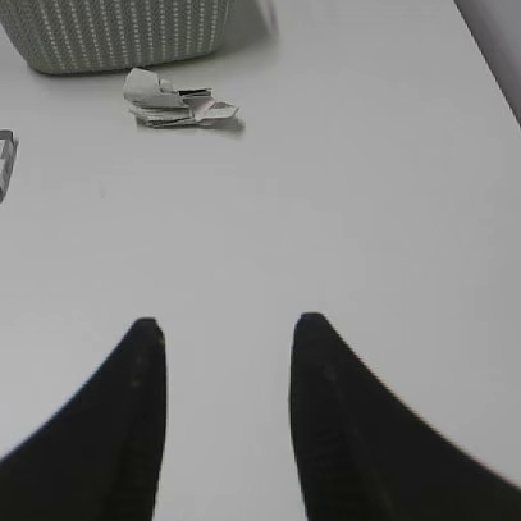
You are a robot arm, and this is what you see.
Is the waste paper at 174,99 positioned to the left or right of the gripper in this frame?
Left

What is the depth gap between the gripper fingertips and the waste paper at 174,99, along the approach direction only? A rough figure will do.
38 centimeters

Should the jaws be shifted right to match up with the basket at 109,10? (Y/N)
N

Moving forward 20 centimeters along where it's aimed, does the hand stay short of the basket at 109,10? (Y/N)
Y

